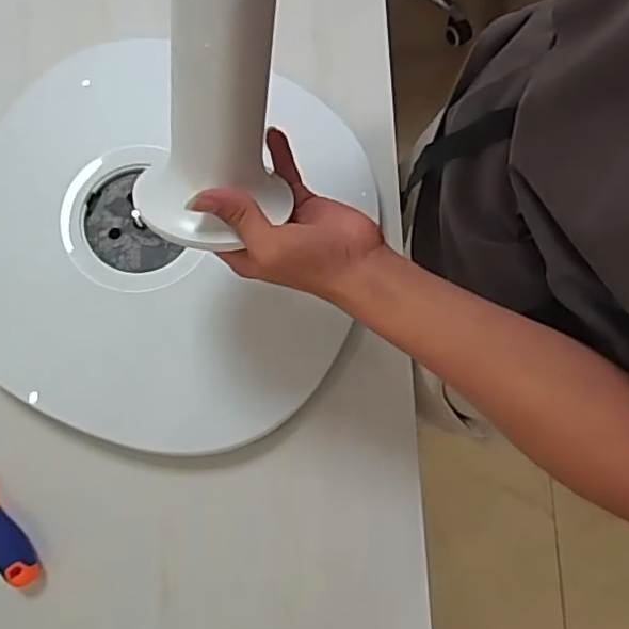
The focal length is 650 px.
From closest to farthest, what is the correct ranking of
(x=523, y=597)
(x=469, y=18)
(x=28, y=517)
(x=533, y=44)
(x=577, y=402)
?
(x=577, y=402), (x=533, y=44), (x=28, y=517), (x=523, y=597), (x=469, y=18)

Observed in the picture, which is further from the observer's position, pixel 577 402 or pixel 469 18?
pixel 469 18

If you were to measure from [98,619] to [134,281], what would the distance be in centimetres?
30.7

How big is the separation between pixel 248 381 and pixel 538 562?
89.2 cm

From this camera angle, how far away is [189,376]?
57.7 centimetres

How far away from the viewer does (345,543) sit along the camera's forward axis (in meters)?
0.632

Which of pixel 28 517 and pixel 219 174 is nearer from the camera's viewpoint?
pixel 219 174

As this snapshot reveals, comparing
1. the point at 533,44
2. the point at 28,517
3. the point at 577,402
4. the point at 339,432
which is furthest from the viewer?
the point at 339,432

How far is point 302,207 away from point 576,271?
181 mm

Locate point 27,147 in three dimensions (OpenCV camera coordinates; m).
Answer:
(-0.278, -0.161, 0.606)

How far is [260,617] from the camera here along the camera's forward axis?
580mm

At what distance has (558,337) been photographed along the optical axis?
1.365 feet

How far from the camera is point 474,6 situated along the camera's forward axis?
1.536 m

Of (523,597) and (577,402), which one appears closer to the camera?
(577,402)

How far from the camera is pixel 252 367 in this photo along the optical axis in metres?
0.589

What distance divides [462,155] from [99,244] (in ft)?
1.087

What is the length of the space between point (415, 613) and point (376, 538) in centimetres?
7.5

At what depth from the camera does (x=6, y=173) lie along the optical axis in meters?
0.597

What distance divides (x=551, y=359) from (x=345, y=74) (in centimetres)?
48.8

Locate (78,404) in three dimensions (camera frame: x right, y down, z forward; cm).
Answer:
(-20.8, 7.9, 55.2)

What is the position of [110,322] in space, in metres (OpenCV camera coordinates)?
(-0.185, 0.007, 0.572)

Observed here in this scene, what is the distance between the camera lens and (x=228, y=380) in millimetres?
583

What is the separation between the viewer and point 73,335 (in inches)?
22.21
